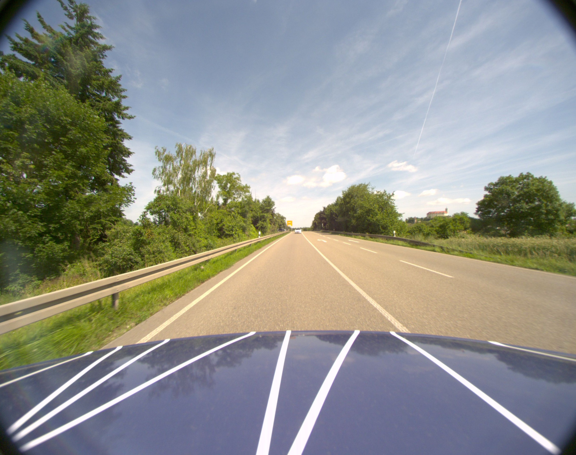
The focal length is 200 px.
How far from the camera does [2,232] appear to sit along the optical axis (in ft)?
26.3

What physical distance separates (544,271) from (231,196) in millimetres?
30952

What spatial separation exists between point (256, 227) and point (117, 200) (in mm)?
34725

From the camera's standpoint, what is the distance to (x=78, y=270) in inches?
443

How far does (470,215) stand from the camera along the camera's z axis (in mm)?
32006

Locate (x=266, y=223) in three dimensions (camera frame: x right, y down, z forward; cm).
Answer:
(-474, -123, 4235)

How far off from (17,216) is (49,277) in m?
3.17

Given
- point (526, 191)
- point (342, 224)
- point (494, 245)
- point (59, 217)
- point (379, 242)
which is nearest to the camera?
point (59, 217)

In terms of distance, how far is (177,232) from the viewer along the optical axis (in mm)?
12466

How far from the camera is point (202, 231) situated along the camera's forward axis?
15.3 meters

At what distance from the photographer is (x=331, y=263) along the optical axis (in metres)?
9.21

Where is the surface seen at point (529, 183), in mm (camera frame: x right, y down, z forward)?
(32170, -6236, 27127)

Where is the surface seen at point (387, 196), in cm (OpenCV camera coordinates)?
(1644, -546, 3370)

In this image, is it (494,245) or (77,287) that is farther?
(494,245)

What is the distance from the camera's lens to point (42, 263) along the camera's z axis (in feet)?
30.5

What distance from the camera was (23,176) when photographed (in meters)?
10.3

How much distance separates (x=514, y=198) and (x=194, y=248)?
4023cm

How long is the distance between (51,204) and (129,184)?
3.42m

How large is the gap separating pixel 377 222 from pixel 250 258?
2485 cm

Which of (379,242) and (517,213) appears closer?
(379,242)

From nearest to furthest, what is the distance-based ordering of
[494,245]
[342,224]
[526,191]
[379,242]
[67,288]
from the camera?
1. [67,288]
2. [494,245]
3. [379,242]
4. [526,191]
5. [342,224]

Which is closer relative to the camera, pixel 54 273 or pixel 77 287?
pixel 77 287

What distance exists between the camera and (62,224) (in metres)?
10.4
